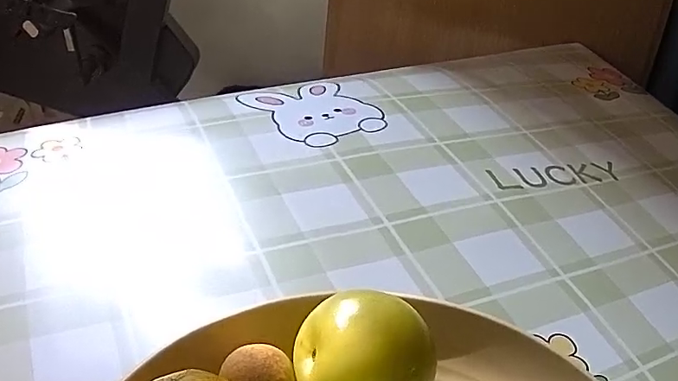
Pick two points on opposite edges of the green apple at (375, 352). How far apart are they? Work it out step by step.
Real span: about 4.4 cm
Opposite edges: (294, 347), (435, 356)
Apparent span = sqrt((435 - 294)^2 + (356 - 347)^2) = 141 px
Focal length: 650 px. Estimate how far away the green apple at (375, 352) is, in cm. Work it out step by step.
Depth = focal length * real span / apparent span = 650 * 4.4 / 141 = 20.3 cm
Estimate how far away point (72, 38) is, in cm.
79.1
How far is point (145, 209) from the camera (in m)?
0.299
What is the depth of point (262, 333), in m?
0.219
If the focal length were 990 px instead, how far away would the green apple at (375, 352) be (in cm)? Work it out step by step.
Depth = focal length * real span / apparent span = 990 * 4.4 / 141 = 30.9 cm
